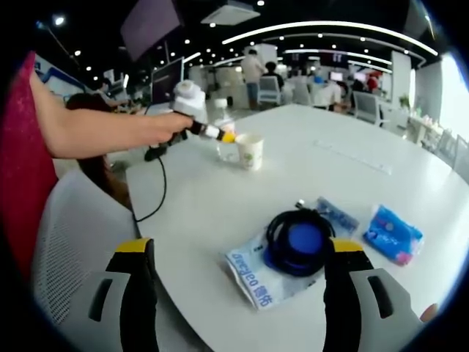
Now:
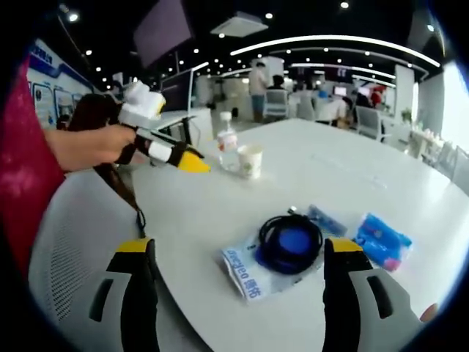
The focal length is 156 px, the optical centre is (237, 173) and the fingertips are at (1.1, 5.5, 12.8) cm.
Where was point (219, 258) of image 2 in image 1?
[224, 263]
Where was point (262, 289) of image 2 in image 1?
[274, 295]
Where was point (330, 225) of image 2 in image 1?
[341, 218]
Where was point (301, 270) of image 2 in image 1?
[314, 272]
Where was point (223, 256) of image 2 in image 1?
[228, 261]
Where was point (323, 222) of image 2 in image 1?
[333, 216]
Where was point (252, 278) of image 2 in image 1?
[262, 284]
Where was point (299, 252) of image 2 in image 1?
[310, 252]
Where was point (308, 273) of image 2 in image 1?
[320, 274]
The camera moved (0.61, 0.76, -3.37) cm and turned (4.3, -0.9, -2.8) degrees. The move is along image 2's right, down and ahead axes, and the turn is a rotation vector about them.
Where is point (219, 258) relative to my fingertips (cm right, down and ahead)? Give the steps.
In image 1: (224, 263)
Lens distortion: large, but it has little effect on this depth
Without the rotation = (224, 263) rotated by (-4.3, 0.9, 2.8) degrees = (221, 278)
Shift in y = 278 − 258 = 20 px
Pixels from centre = 278 − 173 = 105 px
Depth = (focal length × move down − pixels from centre × move ahead) ÷ shift = (156 × 0.76 − 105 × (-3.37)) ÷ 20 = (118.56 − (-353.85)) ÷ 20 = 472.41 ÷ 20 = 23.6 cm
Right of the camera ≈ -3.1 cm
Down from the camera ≈ 14.5 cm
From the fingertips = (right, down, depth) − fingertips = (-3.1, 14.5, 23.6) − (1.1, 5.5, 12.8) = (-4.2, 9.0, 10.8) cm
If I closed now, would that point be between the fingertips? no
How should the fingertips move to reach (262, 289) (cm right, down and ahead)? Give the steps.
In image 1: (274, 295)
Lens distortion: too large to triangulate
Estimated depth ≈ 17.0 cm
Right of the camera ≈ 3.5 cm
Down from the camera ≈ 16.1 cm
From the fingertips = (right, down, depth) − fingertips = (3.5, 16.1, 17.0) − (1.1, 5.5, 12.8) = (2.4, 10.6, 4.2) cm
If I closed now, would that point be between the fingertips? no
